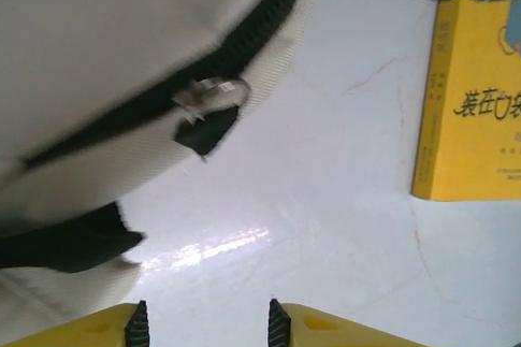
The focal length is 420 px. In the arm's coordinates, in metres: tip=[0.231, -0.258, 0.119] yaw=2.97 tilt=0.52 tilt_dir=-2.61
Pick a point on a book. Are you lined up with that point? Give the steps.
Book: at (481, 143)
Spot straight below the gripper: (117, 217)
Error right in the image ~ 0.213 m
Error up in the image ~ 0.024 m
Image right, in the arm's axes = (cos(yaw), sin(yaw)) = (cos(2.97), sin(2.97)) = (-0.985, 0.171)
Image up, in the arm's axes = (-sin(yaw), cos(yaw)) = (-0.171, -0.985)
Move = error right * image right + error up * image up = 0.213 * (-0.985, 0.171) + 0.024 * (-0.171, -0.985) = (-0.214, 0.013) m
Goal = tip + move = (0.231, -0.258) + (-0.214, 0.013) = (0.017, -0.245) m
Length of the move = sqrt((-0.214)**2 + 0.013**2) = 0.214 m
Lined up (within 0.02 m)? 0.214 >= 0.02, so no
